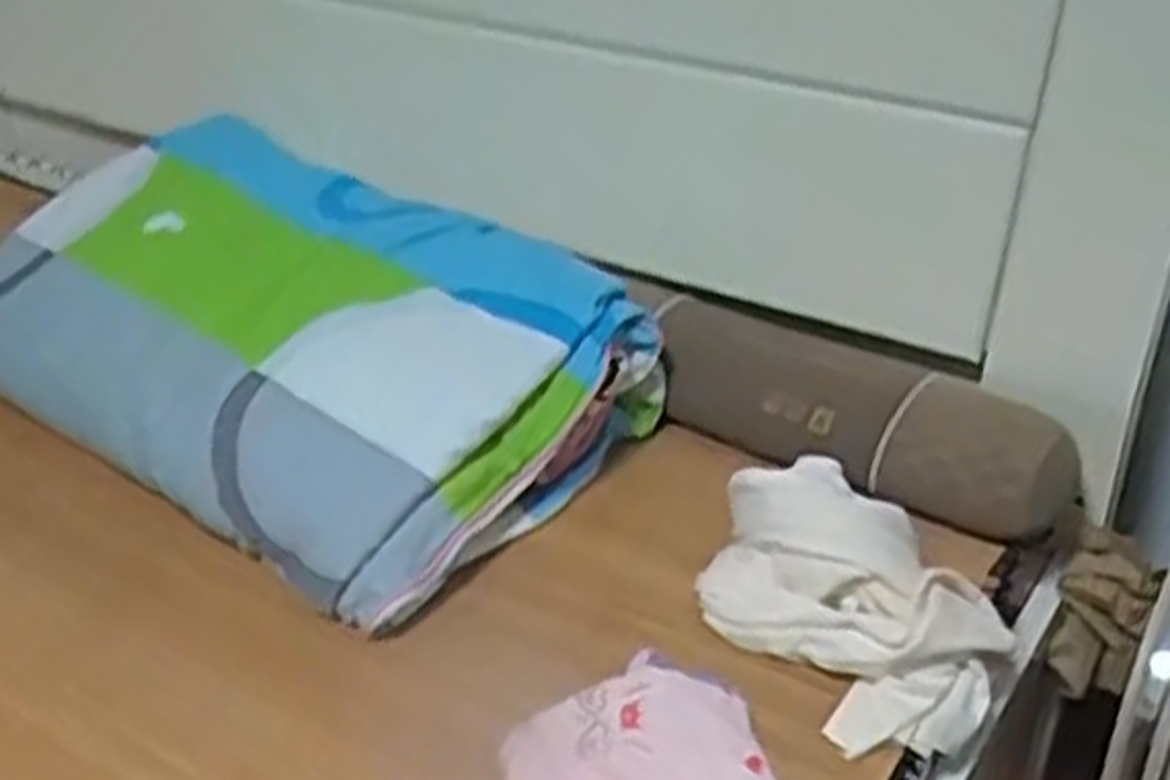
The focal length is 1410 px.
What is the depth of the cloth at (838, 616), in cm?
100.8
